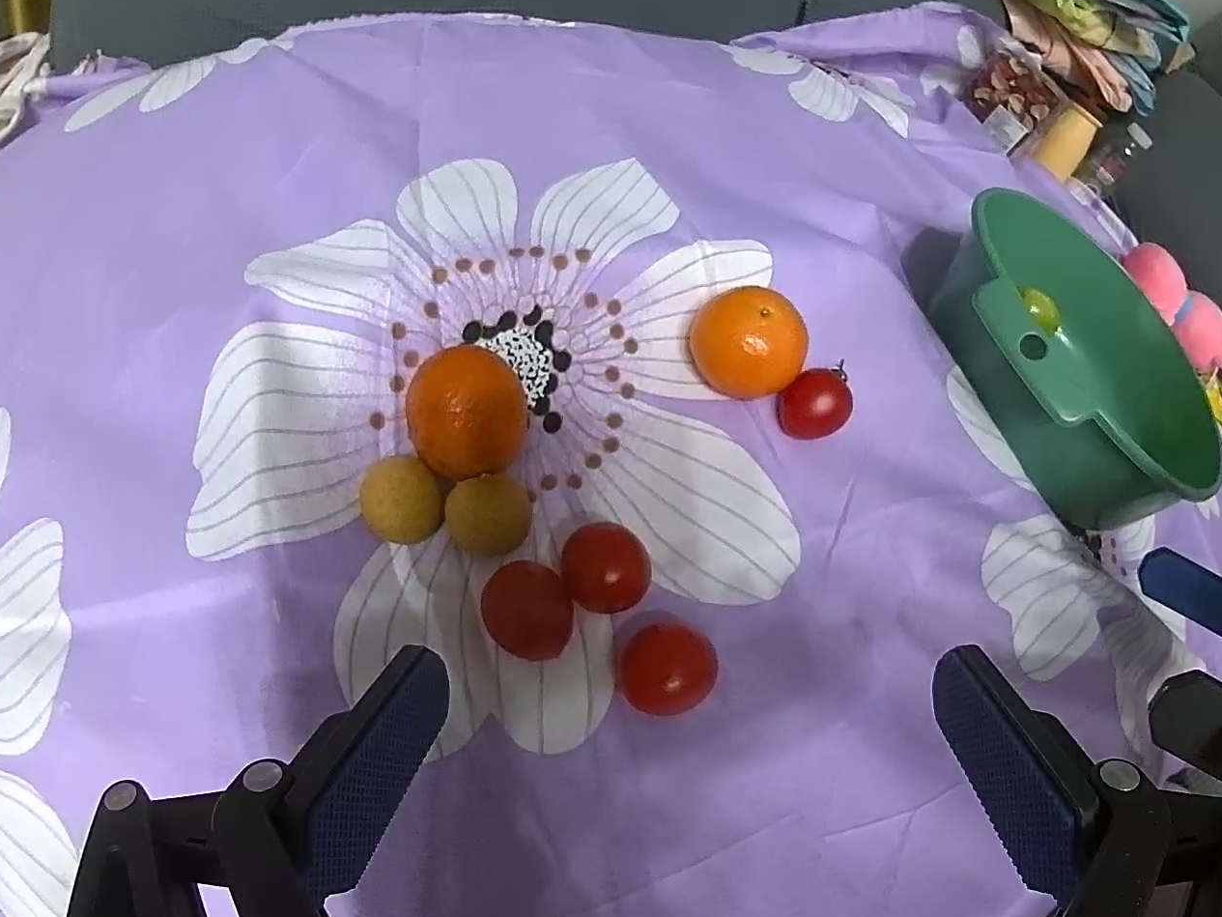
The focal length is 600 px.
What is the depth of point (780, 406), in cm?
24.2
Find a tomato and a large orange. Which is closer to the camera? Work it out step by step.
Tomato: at (668, 664), depth ≈ 16.5 cm
Large orange: at (749, 332), depth ≈ 21.9 cm
Depths: 16.5 < 21.9
Answer: tomato
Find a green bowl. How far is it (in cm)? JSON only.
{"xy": [1120, 433], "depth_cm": 19.7}
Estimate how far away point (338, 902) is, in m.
0.105
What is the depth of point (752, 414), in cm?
24.6
